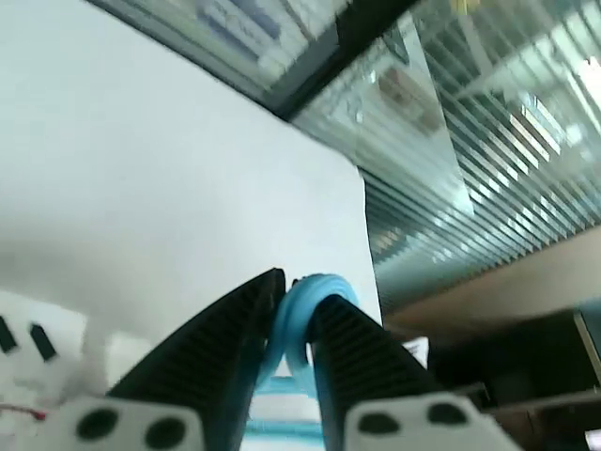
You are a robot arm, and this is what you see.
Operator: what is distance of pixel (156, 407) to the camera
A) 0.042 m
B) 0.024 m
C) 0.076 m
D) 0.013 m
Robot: C
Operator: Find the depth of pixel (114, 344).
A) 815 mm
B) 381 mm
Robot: B
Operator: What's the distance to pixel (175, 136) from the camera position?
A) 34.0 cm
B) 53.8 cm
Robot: B
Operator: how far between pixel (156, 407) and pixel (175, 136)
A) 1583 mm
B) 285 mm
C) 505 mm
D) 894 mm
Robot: C
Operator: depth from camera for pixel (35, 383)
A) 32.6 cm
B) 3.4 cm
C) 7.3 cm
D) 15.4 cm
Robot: A
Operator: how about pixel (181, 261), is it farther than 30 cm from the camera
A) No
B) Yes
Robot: B
